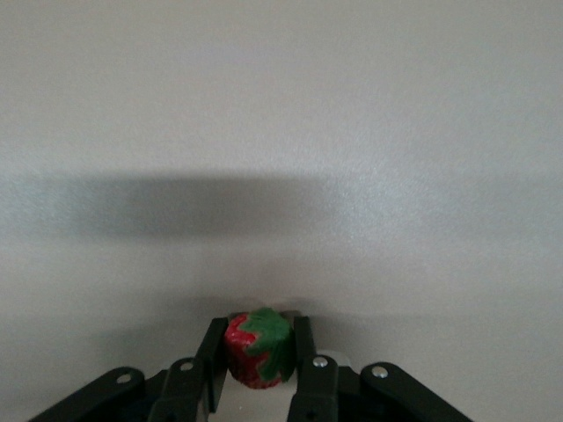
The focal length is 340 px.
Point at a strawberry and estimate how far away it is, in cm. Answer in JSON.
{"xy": [259, 338], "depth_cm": 13.8}
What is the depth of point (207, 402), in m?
0.12
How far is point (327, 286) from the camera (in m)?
0.16
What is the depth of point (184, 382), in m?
0.11
